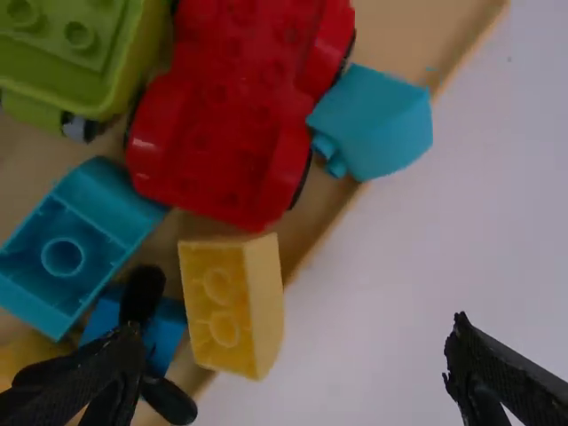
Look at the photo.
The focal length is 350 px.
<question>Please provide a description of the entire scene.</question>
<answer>Several brightly coloured plastic toy building pieces, in red, green, teal, blue and yellow, are gathered on a tan surface with a straight edge. A plain pale surface lies beyond that edge, and dark gripper fingers are visible at the bottom of the image.</answer>
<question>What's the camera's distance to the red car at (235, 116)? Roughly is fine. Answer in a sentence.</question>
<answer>It's 11 centimeters away.</answer>
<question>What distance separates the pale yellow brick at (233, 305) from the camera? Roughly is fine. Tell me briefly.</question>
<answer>Approximately 12 centimeters.</answer>
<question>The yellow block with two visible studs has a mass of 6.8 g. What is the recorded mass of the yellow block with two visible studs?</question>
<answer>6.8 g</answer>
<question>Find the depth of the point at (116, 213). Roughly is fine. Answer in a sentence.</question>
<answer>I'd estimate 12 centimeters.</answer>
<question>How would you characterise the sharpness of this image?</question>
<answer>The image is somewhat soft and blurry.</answer>
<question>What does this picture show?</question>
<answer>It shows a close view from above of colourful plastic toy building pieces, with gripper fingers at the lower edge.</answer>
